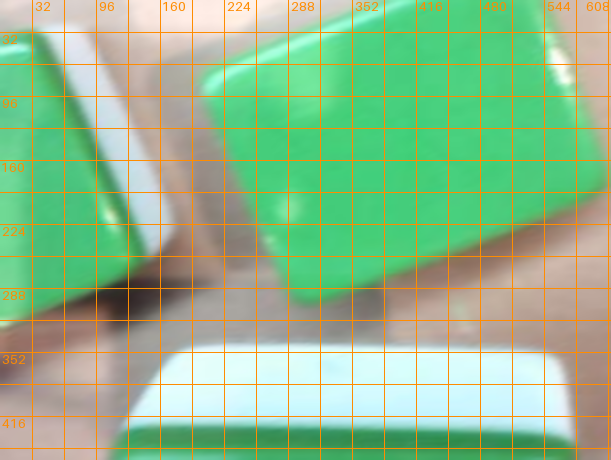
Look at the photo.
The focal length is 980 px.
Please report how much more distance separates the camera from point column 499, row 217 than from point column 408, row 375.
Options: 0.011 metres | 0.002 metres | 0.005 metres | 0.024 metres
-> 0.024 metres
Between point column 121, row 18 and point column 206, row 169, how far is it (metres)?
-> 0.025 metres
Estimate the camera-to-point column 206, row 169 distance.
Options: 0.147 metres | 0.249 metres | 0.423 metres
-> 0.147 metres
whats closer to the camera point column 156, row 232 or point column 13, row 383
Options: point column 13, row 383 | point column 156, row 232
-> point column 156, row 232
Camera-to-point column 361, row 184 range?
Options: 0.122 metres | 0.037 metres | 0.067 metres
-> 0.122 metres
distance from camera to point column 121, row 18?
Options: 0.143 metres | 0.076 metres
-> 0.143 metres
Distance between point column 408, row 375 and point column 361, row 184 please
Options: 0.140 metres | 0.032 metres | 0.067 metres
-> 0.032 metres
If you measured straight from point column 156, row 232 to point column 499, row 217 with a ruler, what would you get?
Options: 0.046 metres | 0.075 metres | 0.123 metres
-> 0.046 metres
